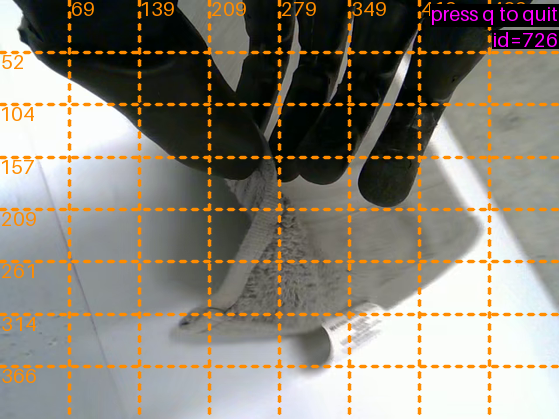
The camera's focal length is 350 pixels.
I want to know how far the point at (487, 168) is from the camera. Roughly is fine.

Around 20 inches.

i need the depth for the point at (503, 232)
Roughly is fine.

Its depth is about 19 inches.

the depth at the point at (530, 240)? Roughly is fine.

I'd estimate 19 inches.

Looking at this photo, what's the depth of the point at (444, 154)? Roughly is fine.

That's 19 inches.

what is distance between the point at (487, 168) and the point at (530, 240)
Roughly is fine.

Looks like 5 inches.

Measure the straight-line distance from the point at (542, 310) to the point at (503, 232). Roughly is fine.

Approximately 4 inches.

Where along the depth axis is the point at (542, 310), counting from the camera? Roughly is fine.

It's 17 inches away.

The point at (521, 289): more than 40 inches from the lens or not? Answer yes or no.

no

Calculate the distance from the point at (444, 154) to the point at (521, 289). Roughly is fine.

8 inches

